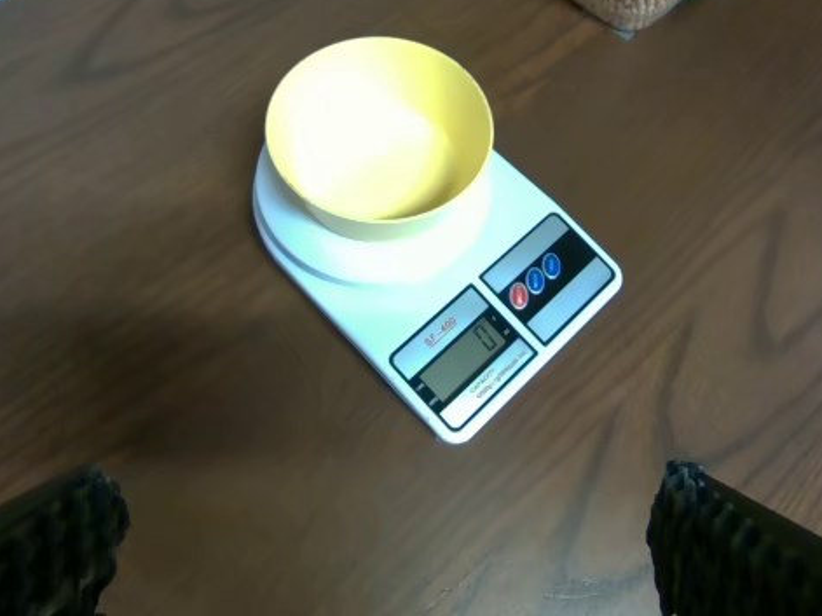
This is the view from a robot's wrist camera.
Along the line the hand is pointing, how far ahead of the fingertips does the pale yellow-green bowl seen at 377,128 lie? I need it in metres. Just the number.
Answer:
0.276
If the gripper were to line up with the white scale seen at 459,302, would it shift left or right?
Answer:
right
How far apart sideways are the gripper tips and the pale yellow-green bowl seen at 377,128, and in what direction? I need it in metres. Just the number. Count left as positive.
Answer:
+0.009
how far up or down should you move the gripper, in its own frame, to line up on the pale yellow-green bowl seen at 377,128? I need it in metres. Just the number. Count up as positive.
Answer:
+0.017
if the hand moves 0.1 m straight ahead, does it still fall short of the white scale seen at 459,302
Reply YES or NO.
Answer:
YES
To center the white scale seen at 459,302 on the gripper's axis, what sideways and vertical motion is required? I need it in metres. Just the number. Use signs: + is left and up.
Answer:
(-0.038, -0.072)
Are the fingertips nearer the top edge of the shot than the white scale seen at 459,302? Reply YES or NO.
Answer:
NO
